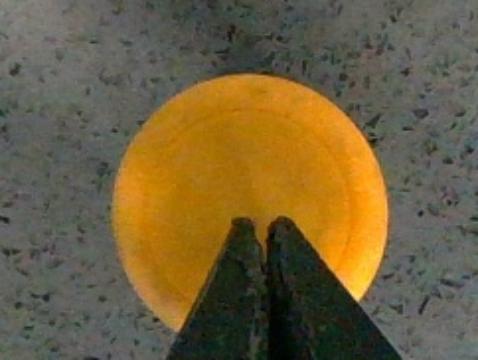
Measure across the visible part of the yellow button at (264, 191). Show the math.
Real span ≈ 3.6 cm
Edges: (113, 218), (380, 172)
Span in the image = √((380 - 113)² + (218 - 172)²) = 271 px
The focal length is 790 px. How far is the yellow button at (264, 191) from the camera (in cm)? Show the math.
Depth = focal length · real span / span in the image = 790 · 3.6 / 271 = 10.5 cm
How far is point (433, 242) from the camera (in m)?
0.17
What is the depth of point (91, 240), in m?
0.18
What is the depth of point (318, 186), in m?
0.10
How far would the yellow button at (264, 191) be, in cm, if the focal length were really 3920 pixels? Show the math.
Depth = focal length · real span / span in the image = 3920 · 3.6 / 271 = 52.1 cm
